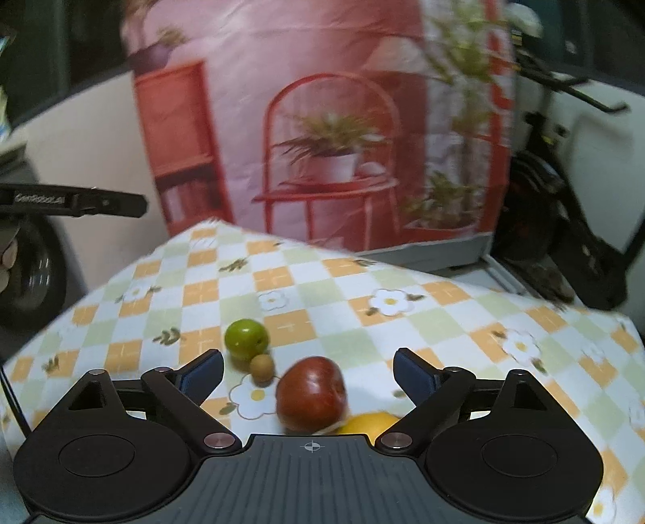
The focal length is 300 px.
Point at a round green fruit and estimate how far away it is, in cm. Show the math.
Position in the image: (245, 337)
Edge pixels: (228, 350), (264, 327)
Size in pixels = √((264 - 228)² + (350 - 327)²) = 43 px
Physical size ≈ 4.5 cm
Depth = focal length · physical size / size in pixels = 300 · 4.5 / 43 = 31.4 cm
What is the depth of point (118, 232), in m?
1.074
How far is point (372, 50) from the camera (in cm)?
64.7
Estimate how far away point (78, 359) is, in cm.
31.4
